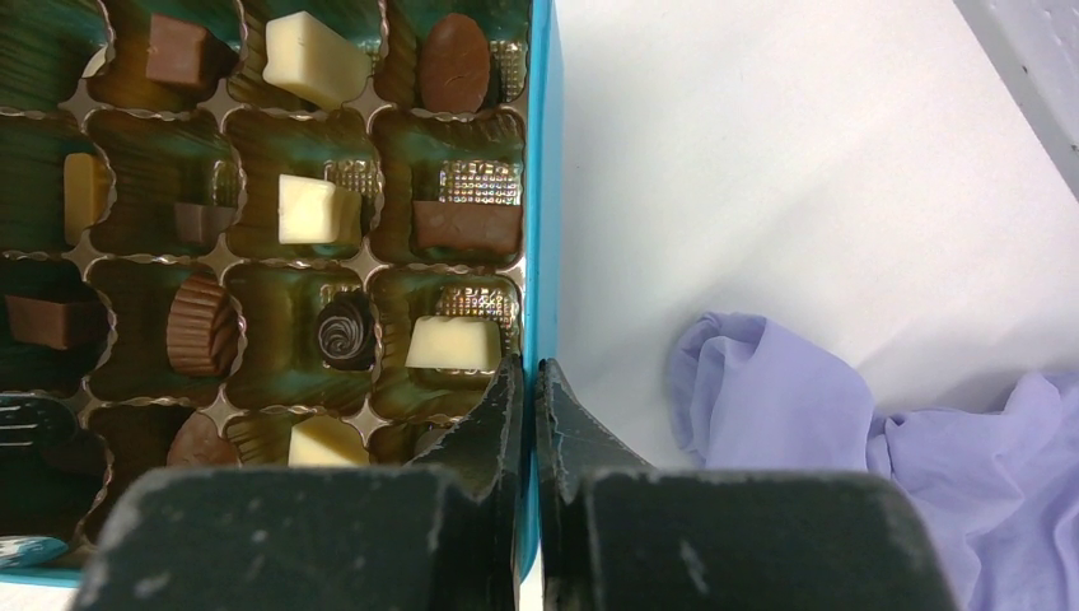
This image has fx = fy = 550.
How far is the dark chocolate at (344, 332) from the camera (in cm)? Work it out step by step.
Actual size ~ 2.5 cm
Opposite edges: (341, 293), (348, 369)
Size in the image = sqrt((348 - 341)**2 + (369 - 293)**2) = 76 px
Distance from the camera = focal length * actual size / size in the image = 550 * 2.5 / 76 = 18.1 cm
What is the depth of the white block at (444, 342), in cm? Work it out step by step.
Actual size ~ 2.9 cm
Opposite edges: (411, 341), (501, 345)
Size in the image = sqrt((501 - 411)**2 + (345 - 341)**2) = 90 px
Distance from the camera = focal length * actual size / size in the image = 550 * 2.9 / 90 = 17.7 cm
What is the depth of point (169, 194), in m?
0.187
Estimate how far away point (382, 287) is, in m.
0.173
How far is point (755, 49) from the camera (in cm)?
24.8
